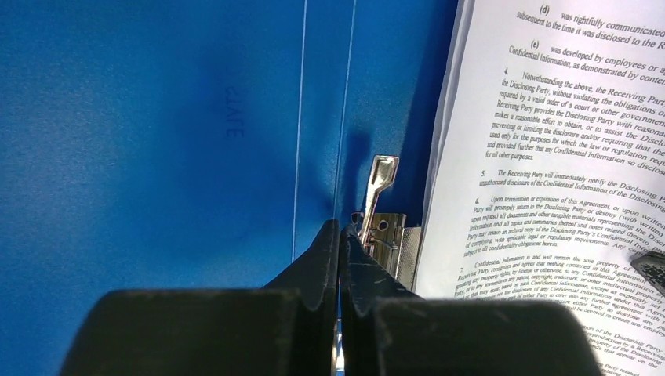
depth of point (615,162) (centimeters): 17.6
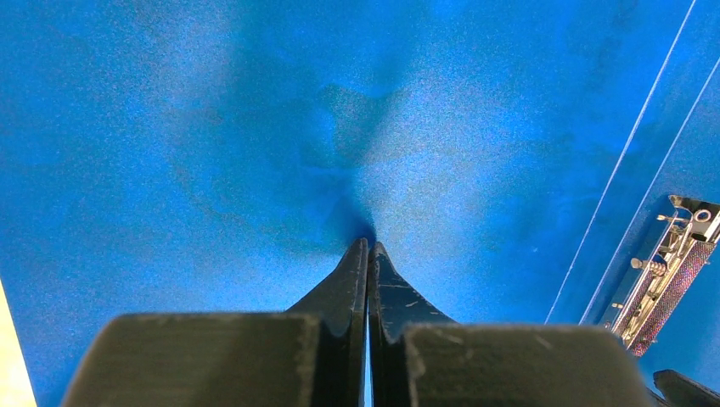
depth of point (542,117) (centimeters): 14.1
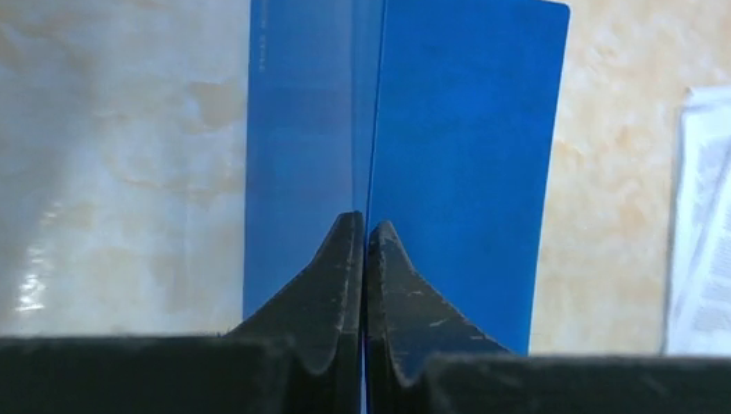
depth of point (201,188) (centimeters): 34.5
